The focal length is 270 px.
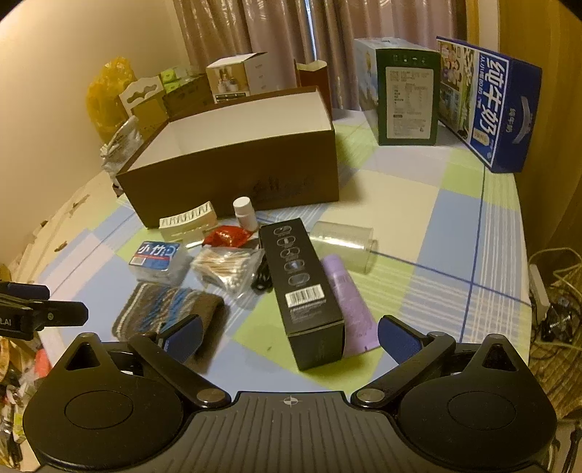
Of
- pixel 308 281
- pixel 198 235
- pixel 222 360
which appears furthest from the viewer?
pixel 198 235

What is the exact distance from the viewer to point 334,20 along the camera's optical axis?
102.7 cm

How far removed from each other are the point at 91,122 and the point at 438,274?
1.97 meters

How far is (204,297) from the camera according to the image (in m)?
0.29

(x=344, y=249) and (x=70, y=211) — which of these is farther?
(x=70, y=211)

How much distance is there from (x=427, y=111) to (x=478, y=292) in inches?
14.23

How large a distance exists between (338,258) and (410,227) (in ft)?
0.41

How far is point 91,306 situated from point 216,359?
24.7 cm

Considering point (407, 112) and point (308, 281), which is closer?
point (308, 281)

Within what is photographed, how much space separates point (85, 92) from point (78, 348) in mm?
1930

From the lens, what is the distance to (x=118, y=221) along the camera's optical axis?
48.3cm

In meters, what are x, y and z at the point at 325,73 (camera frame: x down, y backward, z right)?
(-0.407, -0.524, 0.079)

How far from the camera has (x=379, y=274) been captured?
0.31m

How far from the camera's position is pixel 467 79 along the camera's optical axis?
379mm

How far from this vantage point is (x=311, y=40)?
117.3cm

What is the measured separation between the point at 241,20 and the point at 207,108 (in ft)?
4.31

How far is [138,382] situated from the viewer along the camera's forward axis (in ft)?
0.18

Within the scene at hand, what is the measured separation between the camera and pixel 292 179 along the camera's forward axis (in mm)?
375

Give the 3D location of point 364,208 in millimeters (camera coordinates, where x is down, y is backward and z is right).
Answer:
(-63, -386, 108)

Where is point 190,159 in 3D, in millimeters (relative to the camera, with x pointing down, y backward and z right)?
(-127, -346, -140)

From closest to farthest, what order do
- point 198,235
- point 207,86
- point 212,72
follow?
point 198,235
point 212,72
point 207,86

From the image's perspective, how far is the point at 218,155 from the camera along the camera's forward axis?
343 millimetres

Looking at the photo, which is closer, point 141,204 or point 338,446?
point 338,446
